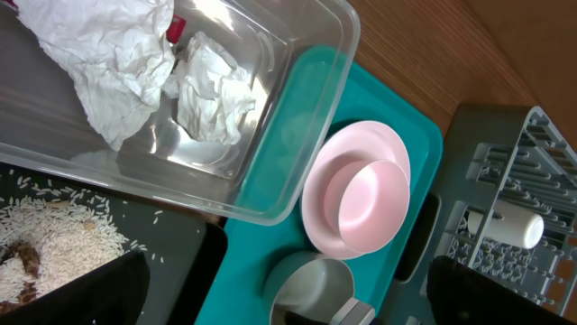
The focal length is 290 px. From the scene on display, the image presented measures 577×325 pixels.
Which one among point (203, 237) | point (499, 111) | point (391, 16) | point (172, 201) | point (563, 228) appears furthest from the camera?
point (563, 228)

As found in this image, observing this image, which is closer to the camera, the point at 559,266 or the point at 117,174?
the point at 117,174

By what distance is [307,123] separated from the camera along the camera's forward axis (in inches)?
10.01

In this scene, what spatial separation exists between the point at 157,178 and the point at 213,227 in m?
0.08

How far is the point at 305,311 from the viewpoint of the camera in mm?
385

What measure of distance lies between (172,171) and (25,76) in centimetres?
12.9

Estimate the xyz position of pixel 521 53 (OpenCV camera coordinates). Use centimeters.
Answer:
(41.5, -19.5, 51.8)

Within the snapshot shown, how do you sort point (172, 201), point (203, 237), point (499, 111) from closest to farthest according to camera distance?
point (172, 201) < point (203, 237) < point (499, 111)

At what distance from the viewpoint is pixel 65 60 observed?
0.20 meters

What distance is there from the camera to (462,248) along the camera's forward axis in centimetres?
42.4

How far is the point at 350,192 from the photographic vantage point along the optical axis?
393 millimetres

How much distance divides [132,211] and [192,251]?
0.07m

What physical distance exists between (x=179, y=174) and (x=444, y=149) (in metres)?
0.42

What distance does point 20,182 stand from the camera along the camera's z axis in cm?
22.9

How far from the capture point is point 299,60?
30.8 centimetres

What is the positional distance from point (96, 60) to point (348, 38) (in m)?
0.19

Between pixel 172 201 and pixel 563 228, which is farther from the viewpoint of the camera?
pixel 563 228

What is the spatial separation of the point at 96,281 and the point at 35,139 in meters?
0.22

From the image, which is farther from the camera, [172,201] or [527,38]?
[527,38]

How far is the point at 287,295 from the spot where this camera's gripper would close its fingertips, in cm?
31.0

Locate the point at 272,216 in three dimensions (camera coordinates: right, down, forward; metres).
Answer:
(-0.013, 0.042, 0.231)

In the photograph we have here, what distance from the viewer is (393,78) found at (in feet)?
1.34

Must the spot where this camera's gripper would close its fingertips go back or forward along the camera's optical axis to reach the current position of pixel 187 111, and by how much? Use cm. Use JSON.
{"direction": "forward", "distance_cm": 15.9}

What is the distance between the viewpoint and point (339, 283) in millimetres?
374

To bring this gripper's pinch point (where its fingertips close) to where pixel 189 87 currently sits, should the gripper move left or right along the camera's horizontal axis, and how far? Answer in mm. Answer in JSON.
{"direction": "left", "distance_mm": 81}

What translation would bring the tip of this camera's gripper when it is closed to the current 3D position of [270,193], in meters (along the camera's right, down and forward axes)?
(-0.017, -0.006, 0.171)

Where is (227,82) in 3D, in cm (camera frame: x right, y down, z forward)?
(-5.5, -7.1, 25.8)
